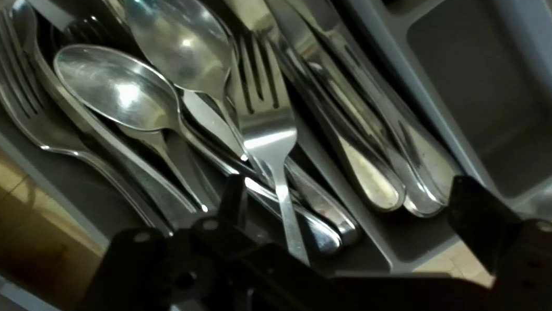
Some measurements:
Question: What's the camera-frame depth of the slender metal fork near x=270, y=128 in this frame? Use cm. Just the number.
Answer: 18.2

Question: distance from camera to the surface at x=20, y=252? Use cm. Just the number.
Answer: 25.7

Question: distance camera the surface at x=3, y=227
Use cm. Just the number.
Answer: 25.1

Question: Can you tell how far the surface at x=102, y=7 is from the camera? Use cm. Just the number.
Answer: 19.1

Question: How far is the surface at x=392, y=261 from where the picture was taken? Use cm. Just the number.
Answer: 21.4

